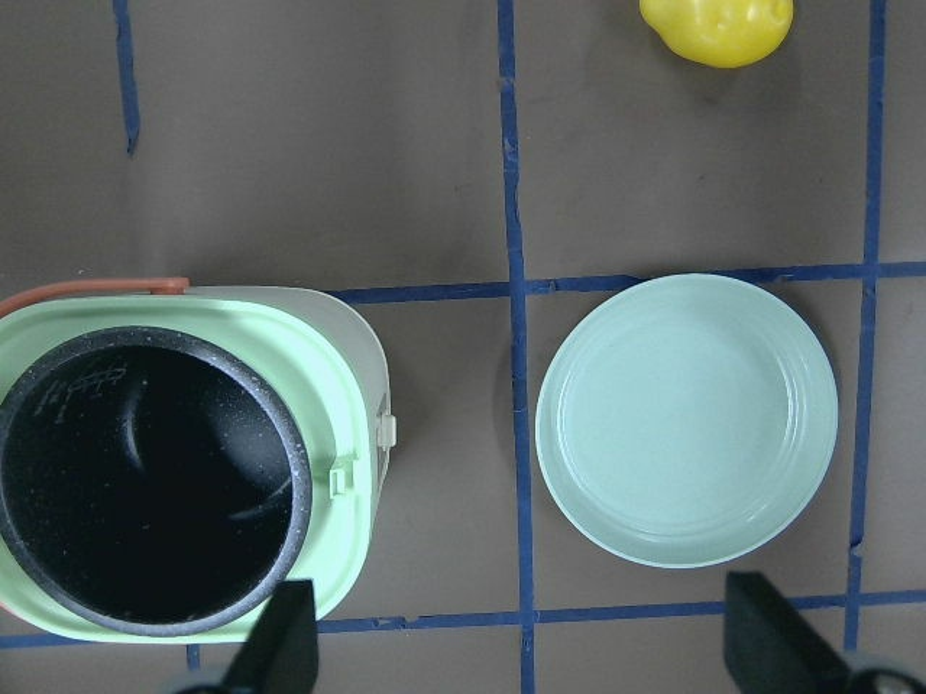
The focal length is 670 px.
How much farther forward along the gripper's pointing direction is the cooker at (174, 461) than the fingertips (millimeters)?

Approx. 236 millimeters.

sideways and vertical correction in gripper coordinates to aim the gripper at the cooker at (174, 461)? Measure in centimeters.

Left by 18.6 centimeters and down by 3.2 centimeters.

